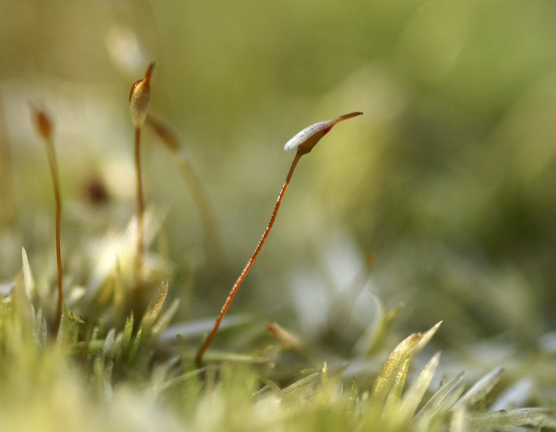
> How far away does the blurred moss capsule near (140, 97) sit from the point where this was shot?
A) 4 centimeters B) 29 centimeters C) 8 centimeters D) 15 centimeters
A)
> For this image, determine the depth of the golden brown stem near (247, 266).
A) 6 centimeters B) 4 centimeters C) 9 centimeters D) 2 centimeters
B)
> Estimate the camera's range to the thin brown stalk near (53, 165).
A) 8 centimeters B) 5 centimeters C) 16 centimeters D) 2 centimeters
B)
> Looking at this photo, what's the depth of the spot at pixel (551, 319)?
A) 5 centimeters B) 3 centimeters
A)
